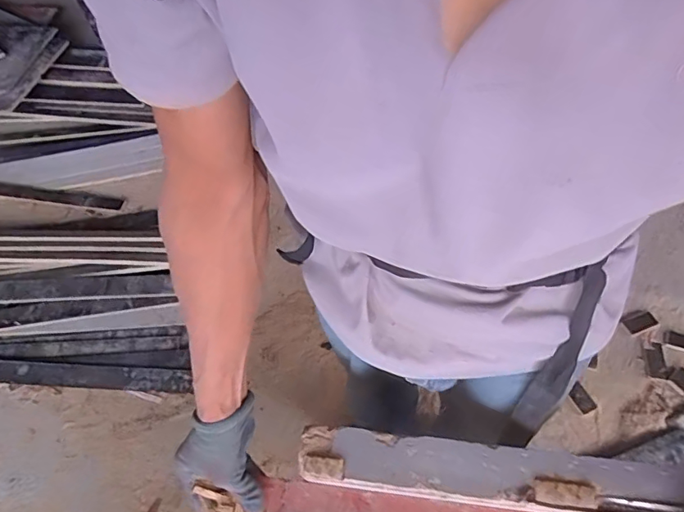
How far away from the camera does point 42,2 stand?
229.8 cm

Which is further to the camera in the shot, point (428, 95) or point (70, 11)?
point (70, 11)

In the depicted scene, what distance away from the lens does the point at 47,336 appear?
1.546 metres

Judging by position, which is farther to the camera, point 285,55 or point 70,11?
point 70,11

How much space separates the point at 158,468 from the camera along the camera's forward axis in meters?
1.348

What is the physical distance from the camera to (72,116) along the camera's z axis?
2150 millimetres

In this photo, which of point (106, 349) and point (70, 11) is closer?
point (106, 349)

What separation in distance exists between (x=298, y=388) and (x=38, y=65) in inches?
73.15

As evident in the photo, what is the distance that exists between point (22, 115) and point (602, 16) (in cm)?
246.6

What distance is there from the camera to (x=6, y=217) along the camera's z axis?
1884 millimetres

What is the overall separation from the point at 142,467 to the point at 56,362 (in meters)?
0.444

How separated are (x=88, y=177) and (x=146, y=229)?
427 millimetres

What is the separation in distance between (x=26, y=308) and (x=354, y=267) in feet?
4.782

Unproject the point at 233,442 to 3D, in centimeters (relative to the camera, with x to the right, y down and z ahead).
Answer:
(-11.4, 19.4, 52.9)

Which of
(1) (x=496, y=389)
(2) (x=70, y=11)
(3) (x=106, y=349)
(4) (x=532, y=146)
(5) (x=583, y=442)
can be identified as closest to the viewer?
(4) (x=532, y=146)

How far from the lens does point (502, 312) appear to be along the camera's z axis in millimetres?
418

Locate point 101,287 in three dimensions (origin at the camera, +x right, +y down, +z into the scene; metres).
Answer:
(-0.739, 0.097, 1.561)

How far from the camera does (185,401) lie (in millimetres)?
1429

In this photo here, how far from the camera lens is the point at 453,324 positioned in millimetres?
442

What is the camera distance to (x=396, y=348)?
0.494m

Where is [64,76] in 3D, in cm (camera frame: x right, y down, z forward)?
(-121.6, -78.6, 222.1)

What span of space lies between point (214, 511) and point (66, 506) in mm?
995

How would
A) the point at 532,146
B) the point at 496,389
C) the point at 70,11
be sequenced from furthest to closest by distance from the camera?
the point at 70,11, the point at 496,389, the point at 532,146
